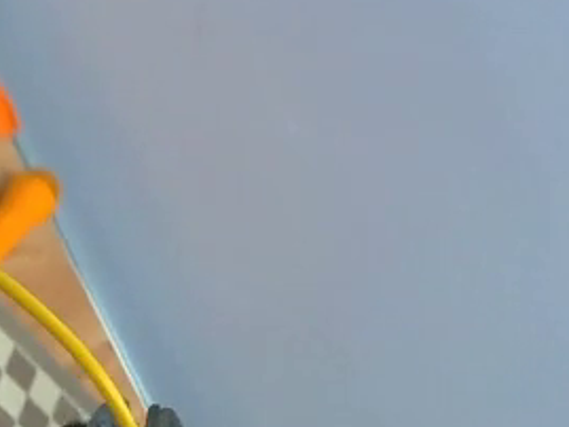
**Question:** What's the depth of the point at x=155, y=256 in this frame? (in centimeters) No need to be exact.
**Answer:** Around 96 centimeters.

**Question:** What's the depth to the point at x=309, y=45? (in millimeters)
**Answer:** The point at x=309, y=45 sits about 861 millimeters away.

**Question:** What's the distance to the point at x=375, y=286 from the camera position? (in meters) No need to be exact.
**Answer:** Depth: 0.89 meters.

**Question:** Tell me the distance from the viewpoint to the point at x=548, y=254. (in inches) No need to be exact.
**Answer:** The point at x=548, y=254 sits about 33 inches away.

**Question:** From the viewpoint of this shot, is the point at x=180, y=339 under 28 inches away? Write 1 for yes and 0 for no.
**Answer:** 0

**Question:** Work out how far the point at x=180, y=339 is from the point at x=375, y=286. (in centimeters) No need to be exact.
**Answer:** About 22 centimeters apart.

